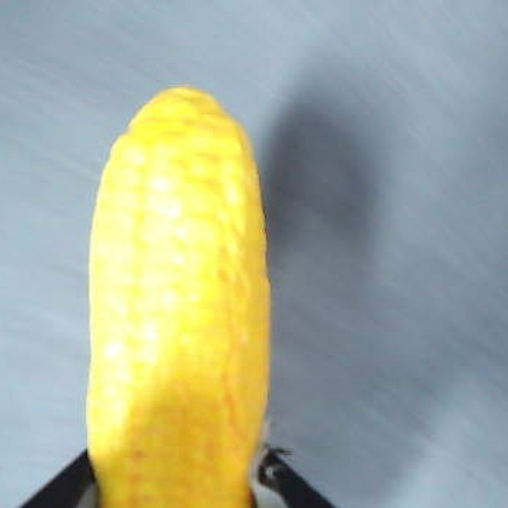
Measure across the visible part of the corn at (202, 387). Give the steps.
Real span ≈ 3.2 cm
Edges: (89, 387), (266, 387)
Span in pixels = 266 − 89 = 177 px
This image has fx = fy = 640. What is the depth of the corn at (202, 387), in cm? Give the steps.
Depth = focal length × real span / span in pixels = 640 × 3.2 / 177 = 11.6 cm
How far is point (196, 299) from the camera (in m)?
0.106
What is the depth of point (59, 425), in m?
0.201
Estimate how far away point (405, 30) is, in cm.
16.7
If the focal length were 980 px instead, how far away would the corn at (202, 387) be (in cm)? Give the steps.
Depth = focal length × real span / span in pixels = 980 × 3.2 / 177 = 17.7 cm
